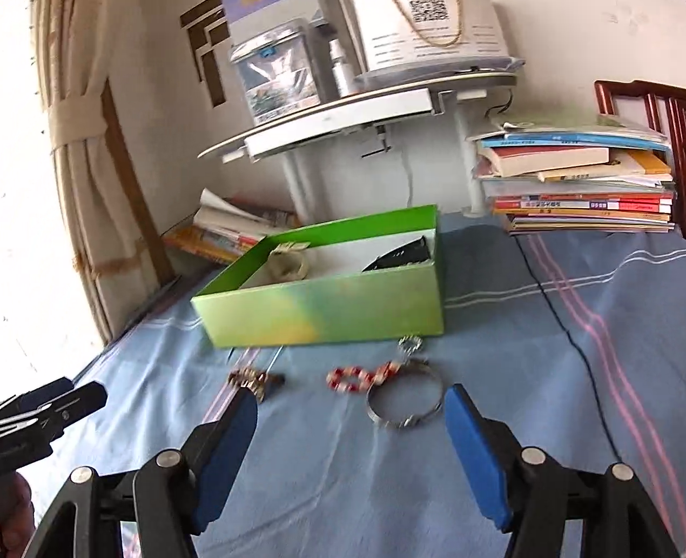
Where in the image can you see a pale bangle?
[290,264]

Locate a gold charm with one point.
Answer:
(255,380)

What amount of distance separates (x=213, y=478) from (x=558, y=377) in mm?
236

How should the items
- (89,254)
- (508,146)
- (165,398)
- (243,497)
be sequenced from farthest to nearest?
(89,254) → (508,146) → (165,398) → (243,497)

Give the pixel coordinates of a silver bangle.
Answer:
(404, 404)

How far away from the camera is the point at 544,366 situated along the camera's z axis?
21.7cm

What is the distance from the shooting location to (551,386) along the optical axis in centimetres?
19.8

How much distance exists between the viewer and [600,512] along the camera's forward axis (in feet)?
0.15

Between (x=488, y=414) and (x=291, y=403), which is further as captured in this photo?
(x=291, y=403)

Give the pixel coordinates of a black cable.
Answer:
(563, 322)

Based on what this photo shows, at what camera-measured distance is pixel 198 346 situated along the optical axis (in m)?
0.40

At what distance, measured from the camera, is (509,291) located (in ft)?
1.07

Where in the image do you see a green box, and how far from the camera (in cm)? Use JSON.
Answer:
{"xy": [325, 309], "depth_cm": 31.2}

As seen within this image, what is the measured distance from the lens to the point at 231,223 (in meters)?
0.61

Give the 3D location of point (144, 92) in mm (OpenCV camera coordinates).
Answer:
(-478, -459, 605)

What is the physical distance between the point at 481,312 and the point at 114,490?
1.047 feet

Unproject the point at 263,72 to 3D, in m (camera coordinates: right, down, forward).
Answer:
(-0.138, -0.357, 0.480)

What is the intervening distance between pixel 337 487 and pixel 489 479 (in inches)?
5.82

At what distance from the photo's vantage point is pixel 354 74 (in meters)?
0.48

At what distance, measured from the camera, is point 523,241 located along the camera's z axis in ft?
1.33

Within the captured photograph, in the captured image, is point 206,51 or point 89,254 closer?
point 89,254

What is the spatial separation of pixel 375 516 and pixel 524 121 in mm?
493
